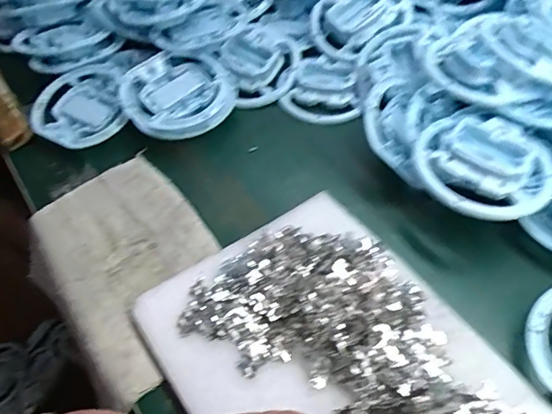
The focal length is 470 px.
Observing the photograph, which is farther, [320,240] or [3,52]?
[3,52]

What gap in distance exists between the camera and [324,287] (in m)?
0.337

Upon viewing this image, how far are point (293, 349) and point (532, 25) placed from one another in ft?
1.104

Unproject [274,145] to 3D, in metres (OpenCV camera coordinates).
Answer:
(-0.002, -0.062, 0.472)

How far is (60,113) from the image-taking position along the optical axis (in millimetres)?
503

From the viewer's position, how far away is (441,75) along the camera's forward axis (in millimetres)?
415

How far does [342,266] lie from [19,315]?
840 mm

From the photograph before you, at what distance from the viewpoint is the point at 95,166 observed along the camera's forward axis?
47.3 centimetres

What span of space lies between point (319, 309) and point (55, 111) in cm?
36.0

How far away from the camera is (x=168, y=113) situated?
0.463m

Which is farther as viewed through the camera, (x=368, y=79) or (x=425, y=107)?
(x=368, y=79)

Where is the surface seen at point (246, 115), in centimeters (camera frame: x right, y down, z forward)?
(-3.1, -9.6, 49.4)

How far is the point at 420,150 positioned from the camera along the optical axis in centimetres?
37.4

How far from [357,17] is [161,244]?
0.316 meters

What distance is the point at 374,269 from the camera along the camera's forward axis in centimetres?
34.6

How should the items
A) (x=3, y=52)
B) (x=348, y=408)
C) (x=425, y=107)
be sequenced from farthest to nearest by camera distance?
(x=3, y=52) > (x=425, y=107) > (x=348, y=408)

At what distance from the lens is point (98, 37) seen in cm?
55.1

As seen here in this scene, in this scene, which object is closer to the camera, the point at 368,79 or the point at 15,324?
the point at 368,79

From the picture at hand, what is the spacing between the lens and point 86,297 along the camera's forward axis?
0.376 m

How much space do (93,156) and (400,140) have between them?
298 mm

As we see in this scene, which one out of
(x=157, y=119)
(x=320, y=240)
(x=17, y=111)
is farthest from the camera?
(x=17, y=111)

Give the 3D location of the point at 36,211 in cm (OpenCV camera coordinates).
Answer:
(-22.2, 0.4, 43.8)

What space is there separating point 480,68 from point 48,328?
3.083 feet
